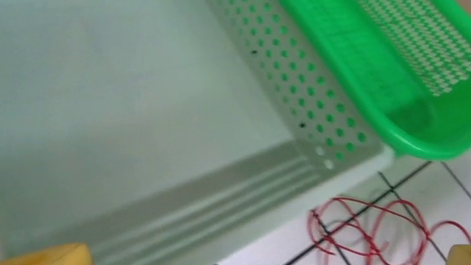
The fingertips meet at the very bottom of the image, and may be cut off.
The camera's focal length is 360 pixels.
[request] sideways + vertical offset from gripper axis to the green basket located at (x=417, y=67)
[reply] 198 mm to the right, 62 mm down
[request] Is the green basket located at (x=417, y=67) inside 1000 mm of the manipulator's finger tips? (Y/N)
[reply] Y
